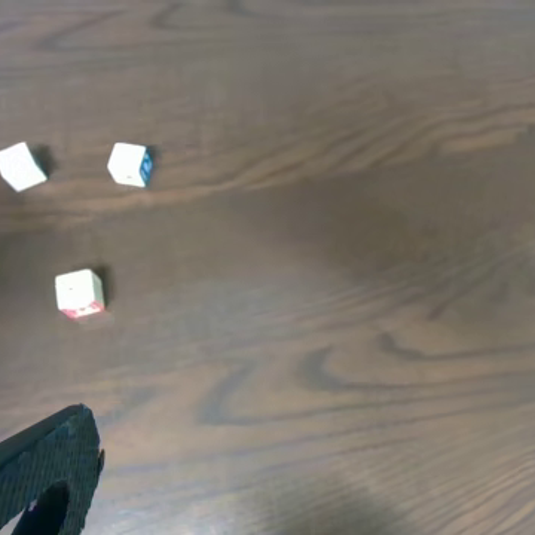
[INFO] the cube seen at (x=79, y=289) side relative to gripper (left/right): left
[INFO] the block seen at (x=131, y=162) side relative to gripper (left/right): left
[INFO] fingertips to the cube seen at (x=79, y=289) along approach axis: 11.7 in
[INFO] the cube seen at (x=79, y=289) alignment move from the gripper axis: 8.5 in left / 4.8 in down
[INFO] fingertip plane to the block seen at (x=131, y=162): 15.7 in
